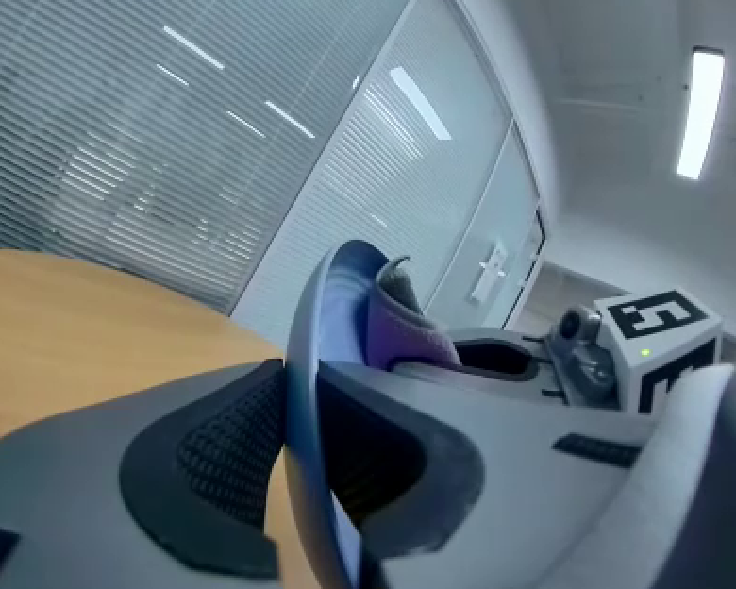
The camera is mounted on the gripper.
### How much more remote from the camera is pixel (267, 178) than pixel (70, 55)? Tell me briefly.
The depth gap between pixel (70, 55) and the farther pixel (267, 178) is 19.6 in.

### What is the Euclidean distance between pixel (267, 10) and pixel (70, 55)? Tell me briefly.
Measured in 3D, the distance from pixel (267, 10) to pixel (70, 55) is 21.3 in.

### Depth estimate for pixel (267, 10), please. Tell me briefly.
Pixel (267, 10) sits 19.5 in from the camera.

### Work out how far pixel (184, 227) is from the camera's viewpoint. Tell me briefly.
Pixel (184, 227) sits 25.8 in from the camera.

### Distance of pixel (365, 131) from the lens? Tell me briefly.
Relative to the camera, pixel (365, 131) sits at a depth of 35.1 in.

### Please compute the straight-line distance between pixel (365, 131) and pixel (157, 93). Tell me briefly.
Measured point to point, pixel (365, 131) and pixel (157, 93) are 26.8 in apart.

### If I'm looking through this camera, how far away is pixel (157, 93)? Tell me briefly.
The range from the camera to pixel (157, 93) is 17.4 in.

